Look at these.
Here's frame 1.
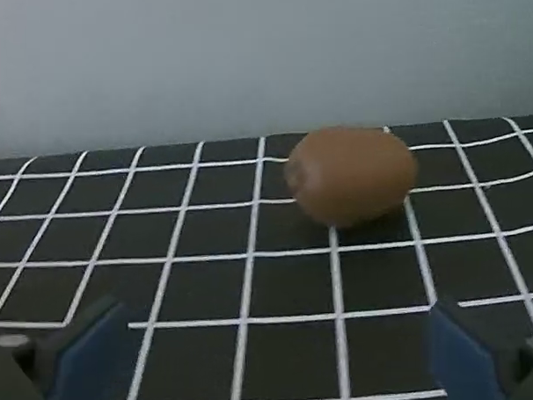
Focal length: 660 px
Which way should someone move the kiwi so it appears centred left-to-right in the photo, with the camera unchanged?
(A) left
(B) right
A
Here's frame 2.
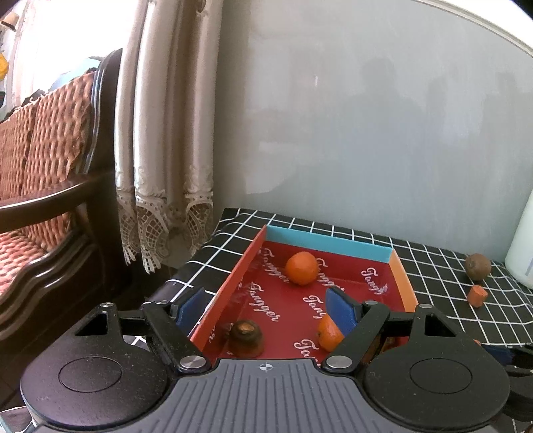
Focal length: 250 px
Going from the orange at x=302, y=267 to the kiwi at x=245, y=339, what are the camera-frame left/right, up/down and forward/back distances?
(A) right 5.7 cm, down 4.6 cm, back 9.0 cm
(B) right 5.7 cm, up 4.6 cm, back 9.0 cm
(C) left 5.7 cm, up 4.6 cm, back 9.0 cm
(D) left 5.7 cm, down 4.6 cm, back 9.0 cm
D
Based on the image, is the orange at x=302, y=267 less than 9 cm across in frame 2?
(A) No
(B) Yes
B
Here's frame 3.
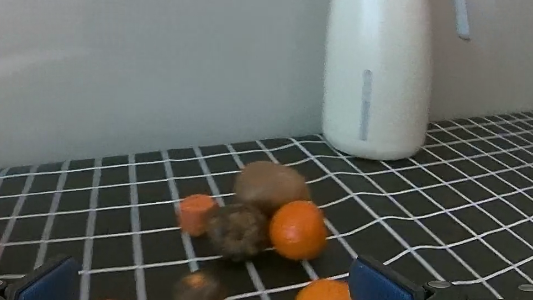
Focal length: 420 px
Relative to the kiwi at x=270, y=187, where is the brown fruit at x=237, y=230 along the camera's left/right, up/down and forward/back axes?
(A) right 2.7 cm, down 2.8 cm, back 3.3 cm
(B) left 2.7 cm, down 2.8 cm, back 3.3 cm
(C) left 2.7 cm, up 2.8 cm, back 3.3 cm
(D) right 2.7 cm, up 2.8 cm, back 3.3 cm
B
